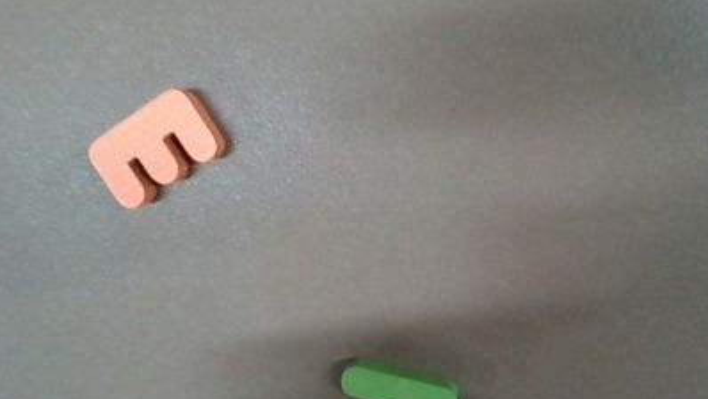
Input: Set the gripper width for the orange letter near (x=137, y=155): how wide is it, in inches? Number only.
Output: 0.8
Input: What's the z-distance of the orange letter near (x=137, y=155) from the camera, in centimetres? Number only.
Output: 17.9
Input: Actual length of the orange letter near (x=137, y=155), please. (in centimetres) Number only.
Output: 3.3
